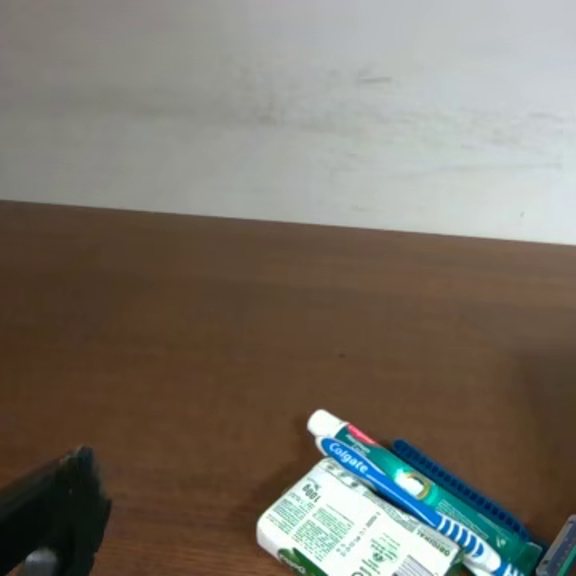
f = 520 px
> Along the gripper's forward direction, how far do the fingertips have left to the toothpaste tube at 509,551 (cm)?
Estimated 10.3 cm.
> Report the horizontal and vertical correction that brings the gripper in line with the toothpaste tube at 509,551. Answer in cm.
Correction is 7.5 cm right and 15.8 cm down.
